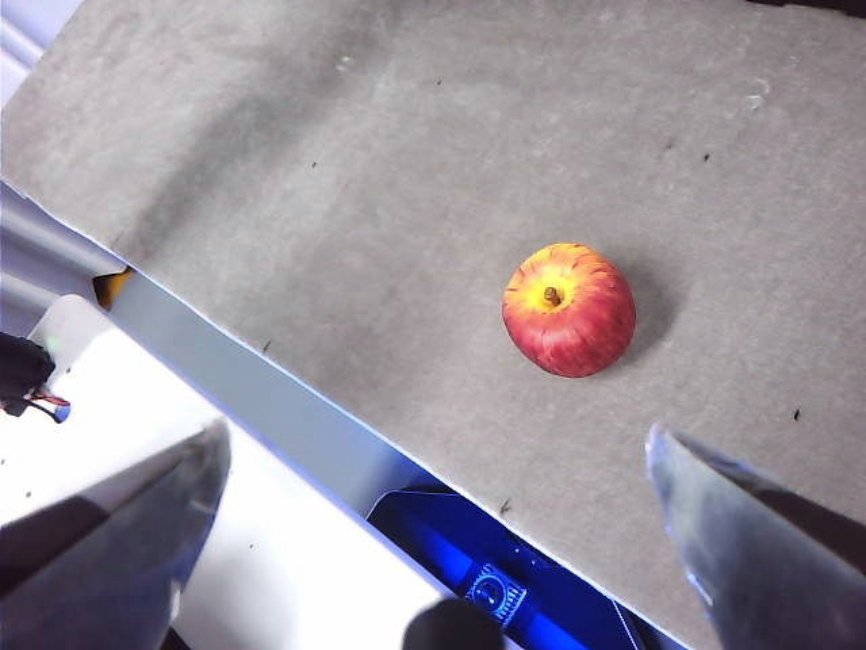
The TCP must translate sideways to align with the apple, by 6.5 cm right.
Measured from the camera, the apple is 31.4 cm away.
